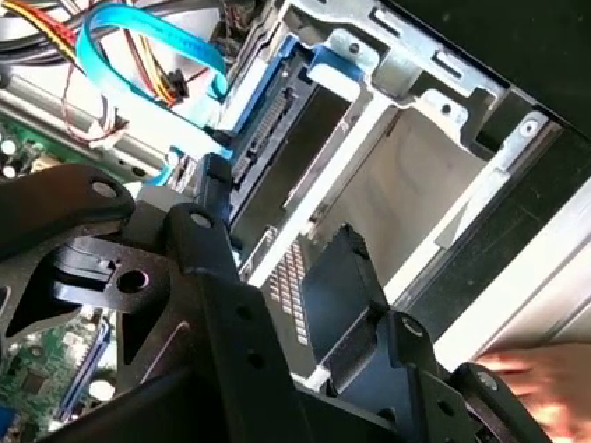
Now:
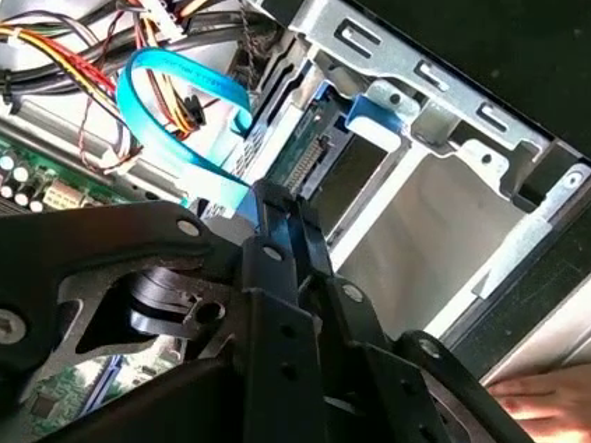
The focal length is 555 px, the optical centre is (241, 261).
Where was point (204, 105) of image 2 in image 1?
[188, 79]
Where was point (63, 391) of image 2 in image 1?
[52, 368]
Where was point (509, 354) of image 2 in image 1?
[473, 308]
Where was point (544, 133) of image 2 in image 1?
[498, 80]
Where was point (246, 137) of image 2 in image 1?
[222, 102]
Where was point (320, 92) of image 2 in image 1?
[288, 50]
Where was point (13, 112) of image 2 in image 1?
[1, 86]
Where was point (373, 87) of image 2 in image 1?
[333, 36]
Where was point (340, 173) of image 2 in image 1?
[305, 125]
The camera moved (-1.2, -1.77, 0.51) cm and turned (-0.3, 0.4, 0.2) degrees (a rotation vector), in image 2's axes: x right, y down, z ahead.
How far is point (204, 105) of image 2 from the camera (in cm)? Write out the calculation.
In image 1: (188, 79)
Lens distortion: small
Corrected for the turn = (188, 79) rotated by (0.3, -0.4, -0.2) degrees = (183, 76)
Parallax in y = 76 - 105 = -29 px
Pixels from centre = 76 - 261 = -185 px
Depth = (focal length * move down - pixels from centre * move ahead) / parallax = (555 * (-1.77) - (-185) * 0.51) / (-29) = (-982.35 - (-94.35)) / (-29) = -888 / (-29) = 30.6 cm
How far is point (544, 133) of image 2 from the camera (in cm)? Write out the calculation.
In image 1: (498, 80)
Lens distortion: small
Corrected for the turn = (498, 80) rotated by (0.3, -0.4, -0.2) degrees = (493, 76)
Parallax in y = 76 - 133 = -57 px
Pixels from centre = 76 - 261 = -185 px
Depth = (focal length * move down - pixels from centre * move ahead) / parallax = (555 * (-1.77) - (-185) * 0.51) / (-57) = (-982.35 - (-94.35)) / (-57) = -888 / (-57) = 15.6 cm
